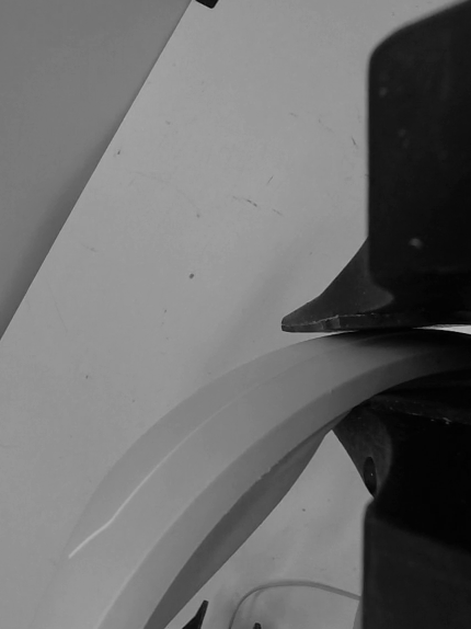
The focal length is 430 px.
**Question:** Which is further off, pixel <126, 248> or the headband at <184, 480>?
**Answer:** pixel <126, 248>

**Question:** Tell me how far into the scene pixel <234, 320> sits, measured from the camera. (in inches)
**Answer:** 19.7 inches

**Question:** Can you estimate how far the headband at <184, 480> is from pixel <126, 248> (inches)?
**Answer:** 20.9 inches

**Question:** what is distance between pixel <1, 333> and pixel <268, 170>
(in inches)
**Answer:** 18.9 inches

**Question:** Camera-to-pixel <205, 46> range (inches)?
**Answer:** 21.0 inches

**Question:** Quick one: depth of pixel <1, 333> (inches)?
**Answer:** 26.3 inches

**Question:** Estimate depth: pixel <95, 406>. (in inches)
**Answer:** 22.8 inches

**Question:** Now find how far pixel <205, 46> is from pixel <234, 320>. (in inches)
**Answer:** 13.4 inches

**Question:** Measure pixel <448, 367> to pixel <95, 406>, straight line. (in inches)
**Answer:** 21.9 inches

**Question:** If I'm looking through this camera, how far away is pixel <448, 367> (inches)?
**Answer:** 3.4 inches

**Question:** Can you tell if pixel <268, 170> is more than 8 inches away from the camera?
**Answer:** yes

